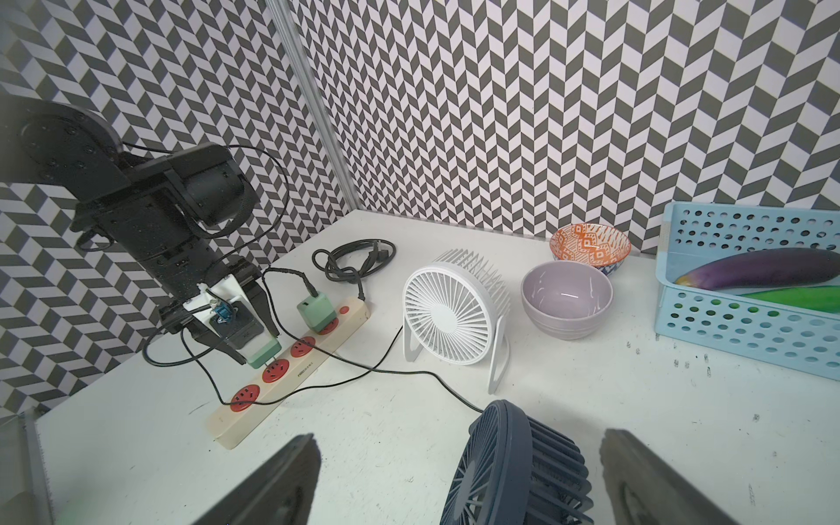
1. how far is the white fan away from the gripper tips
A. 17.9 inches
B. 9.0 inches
B.
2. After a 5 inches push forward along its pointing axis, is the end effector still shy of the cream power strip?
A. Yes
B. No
A.
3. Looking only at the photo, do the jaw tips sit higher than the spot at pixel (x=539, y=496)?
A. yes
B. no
A.
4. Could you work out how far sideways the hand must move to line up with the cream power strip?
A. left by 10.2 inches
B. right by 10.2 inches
A.
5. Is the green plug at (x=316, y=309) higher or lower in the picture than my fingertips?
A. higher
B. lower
A.
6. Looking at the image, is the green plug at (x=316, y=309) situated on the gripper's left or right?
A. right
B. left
B.
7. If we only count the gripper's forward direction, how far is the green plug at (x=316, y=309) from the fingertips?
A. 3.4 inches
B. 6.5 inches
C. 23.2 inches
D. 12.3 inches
D.
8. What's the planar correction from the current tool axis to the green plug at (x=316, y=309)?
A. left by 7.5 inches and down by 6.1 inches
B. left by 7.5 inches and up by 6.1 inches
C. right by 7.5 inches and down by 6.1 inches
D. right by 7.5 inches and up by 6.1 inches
A.
